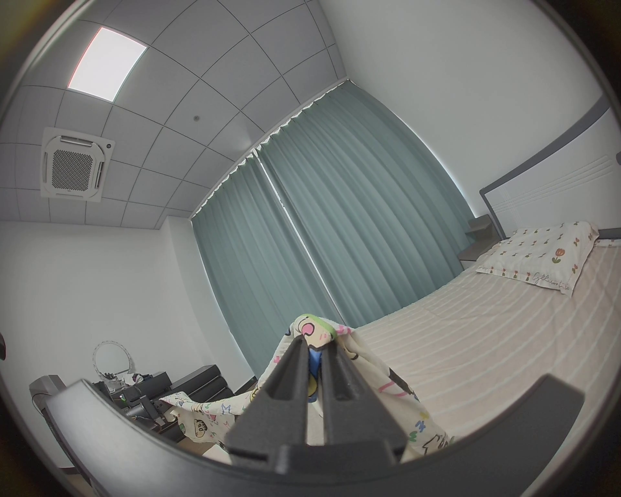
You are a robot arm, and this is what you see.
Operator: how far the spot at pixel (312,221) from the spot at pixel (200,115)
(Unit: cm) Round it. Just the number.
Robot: 170
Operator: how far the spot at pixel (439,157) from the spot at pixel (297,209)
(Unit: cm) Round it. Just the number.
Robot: 156
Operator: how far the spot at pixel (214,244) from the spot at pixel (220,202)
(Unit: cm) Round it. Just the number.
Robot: 65
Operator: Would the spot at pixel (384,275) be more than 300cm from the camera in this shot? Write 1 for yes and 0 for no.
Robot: 0
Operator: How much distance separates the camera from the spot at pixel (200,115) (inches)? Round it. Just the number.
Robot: 50
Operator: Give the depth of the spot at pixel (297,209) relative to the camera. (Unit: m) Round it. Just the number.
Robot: 1.82
